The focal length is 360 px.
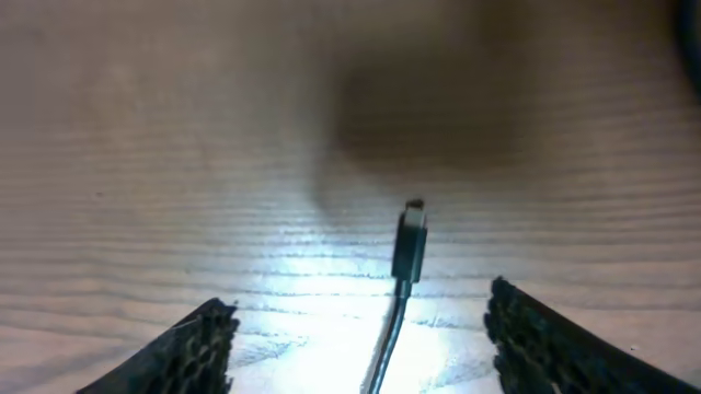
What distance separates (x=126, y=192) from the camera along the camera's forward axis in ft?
0.53

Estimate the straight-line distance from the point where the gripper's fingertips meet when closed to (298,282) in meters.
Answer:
0.07

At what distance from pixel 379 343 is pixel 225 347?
0.08 m

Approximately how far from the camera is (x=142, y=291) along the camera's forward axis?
16.7 centimetres

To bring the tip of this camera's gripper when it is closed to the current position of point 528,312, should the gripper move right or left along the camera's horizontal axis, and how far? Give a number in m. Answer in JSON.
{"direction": "right", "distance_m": 0.040}

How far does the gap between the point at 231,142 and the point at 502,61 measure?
0.370 feet

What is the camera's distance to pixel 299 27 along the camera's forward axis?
0.461 ft

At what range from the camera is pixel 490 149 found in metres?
0.14

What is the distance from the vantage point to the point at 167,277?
0.539 ft

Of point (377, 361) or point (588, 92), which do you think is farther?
point (377, 361)

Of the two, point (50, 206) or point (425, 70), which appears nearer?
point (425, 70)

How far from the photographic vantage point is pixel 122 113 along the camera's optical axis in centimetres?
15.5

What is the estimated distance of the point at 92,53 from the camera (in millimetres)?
152

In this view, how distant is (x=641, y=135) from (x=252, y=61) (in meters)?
0.15

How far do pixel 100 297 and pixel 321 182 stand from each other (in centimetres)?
12.4

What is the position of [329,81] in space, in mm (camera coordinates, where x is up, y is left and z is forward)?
(46, 7, 142)

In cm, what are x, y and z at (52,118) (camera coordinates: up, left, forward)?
(3.5, 13.4, 15.9)

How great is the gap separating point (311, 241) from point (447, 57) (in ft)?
0.30

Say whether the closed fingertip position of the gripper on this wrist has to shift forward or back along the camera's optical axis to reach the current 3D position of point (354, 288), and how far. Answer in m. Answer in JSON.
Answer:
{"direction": "forward", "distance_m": 0.060}

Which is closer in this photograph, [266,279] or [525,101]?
[525,101]

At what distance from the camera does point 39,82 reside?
6.19 inches

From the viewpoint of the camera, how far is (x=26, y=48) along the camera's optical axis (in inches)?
6.11

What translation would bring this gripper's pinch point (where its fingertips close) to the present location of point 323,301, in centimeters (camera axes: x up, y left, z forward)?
(-1.2, 1.0, 6.2)

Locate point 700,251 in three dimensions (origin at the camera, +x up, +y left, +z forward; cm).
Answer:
(-2.1, -13.5, 13.5)

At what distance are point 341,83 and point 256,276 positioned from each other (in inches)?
3.58
